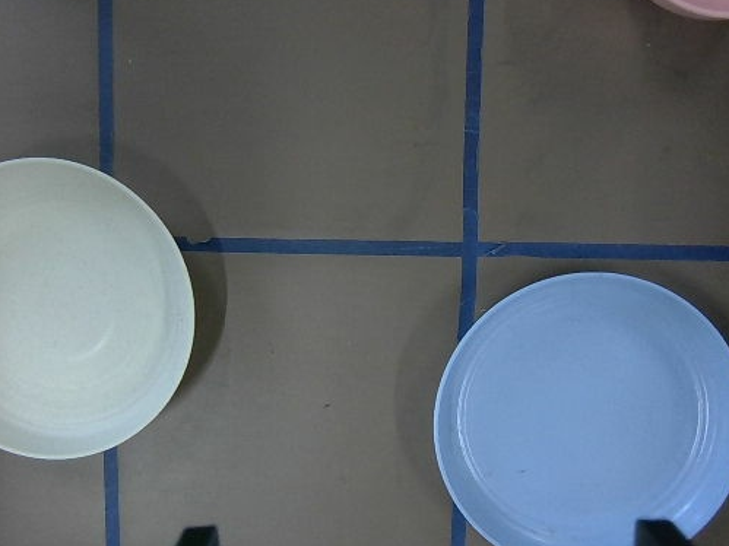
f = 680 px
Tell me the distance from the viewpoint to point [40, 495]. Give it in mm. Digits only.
489
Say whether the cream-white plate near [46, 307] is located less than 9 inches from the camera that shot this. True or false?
false
